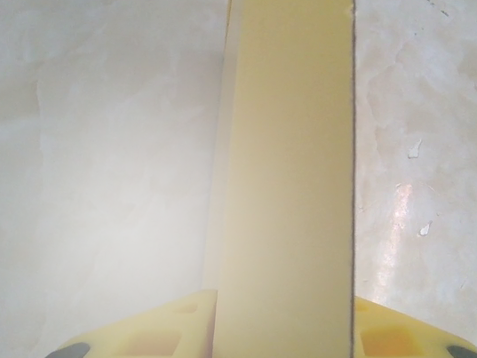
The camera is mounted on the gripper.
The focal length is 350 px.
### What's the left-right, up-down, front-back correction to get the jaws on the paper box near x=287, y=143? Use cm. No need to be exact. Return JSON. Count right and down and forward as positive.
{"right_cm": 0, "down_cm": -5, "forward_cm": 0}

